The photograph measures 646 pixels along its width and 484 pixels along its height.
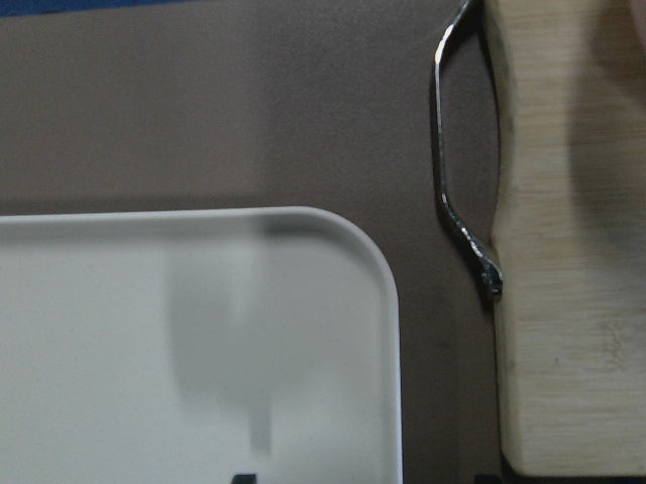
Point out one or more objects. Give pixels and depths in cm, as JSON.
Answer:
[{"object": "metal handle", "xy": [459, 223], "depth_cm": 16.3}, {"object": "wooden board", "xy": [565, 253], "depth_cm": 15.1}]

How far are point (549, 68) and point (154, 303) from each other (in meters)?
0.161

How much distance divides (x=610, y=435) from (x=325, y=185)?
4.95 inches

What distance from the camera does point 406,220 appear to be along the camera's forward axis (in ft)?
0.555

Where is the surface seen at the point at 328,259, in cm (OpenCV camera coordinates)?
(0.2, 0.7, 17.1)

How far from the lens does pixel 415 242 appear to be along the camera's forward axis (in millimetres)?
169

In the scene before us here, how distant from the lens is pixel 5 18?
0.185 m

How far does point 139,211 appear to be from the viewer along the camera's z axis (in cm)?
17.9

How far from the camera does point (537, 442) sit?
0.152 m

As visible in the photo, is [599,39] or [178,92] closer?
[599,39]

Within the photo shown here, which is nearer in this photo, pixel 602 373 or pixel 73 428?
pixel 602 373

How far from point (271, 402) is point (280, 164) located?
0.289ft

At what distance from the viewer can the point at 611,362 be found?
0.491ft

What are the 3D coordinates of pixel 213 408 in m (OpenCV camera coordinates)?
(-0.041, 0.063, 0.174)

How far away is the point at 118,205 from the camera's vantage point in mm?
180

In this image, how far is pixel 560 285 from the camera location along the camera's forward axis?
0.496 ft

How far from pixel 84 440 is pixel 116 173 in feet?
0.337
